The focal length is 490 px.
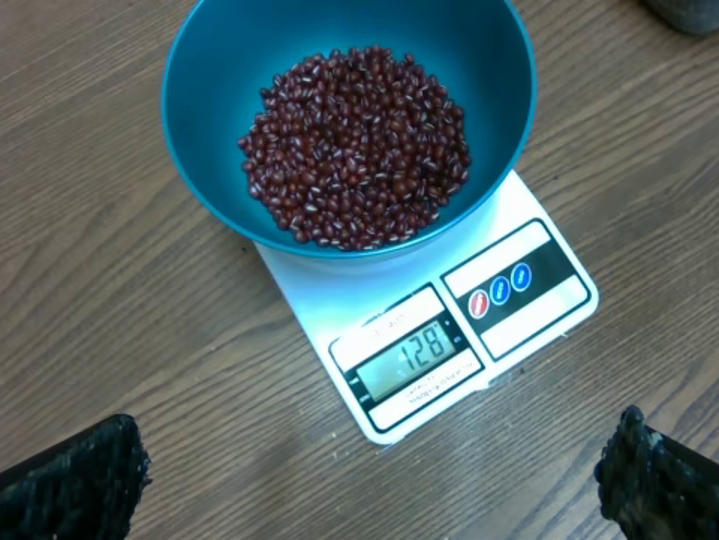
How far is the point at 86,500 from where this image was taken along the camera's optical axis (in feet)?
0.266

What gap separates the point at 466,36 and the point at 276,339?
0.198 m

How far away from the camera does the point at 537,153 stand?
308 mm

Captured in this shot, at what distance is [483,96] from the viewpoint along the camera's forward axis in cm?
25.8

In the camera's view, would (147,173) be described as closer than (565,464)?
No

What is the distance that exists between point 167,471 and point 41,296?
0.138 m

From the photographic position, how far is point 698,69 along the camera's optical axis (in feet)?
1.032

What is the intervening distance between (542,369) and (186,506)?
0.695ft

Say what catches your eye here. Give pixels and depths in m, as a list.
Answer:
- bowl [201, 90]: 0.244 m
- scale [538, 306]: 0.266 m

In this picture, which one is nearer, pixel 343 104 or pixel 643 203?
pixel 343 104

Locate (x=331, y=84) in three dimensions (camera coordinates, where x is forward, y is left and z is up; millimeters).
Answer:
(270, 15, 102)

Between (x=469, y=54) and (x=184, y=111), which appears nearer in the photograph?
(x=184, y=111)

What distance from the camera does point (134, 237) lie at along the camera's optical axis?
0.317 metres

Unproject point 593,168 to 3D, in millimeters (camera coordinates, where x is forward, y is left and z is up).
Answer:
(302, -149, 64)

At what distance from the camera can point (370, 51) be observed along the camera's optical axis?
280mm

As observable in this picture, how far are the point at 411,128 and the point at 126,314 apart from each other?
0.203 meters

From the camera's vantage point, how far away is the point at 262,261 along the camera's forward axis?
30.4cm

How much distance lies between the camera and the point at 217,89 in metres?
0.254
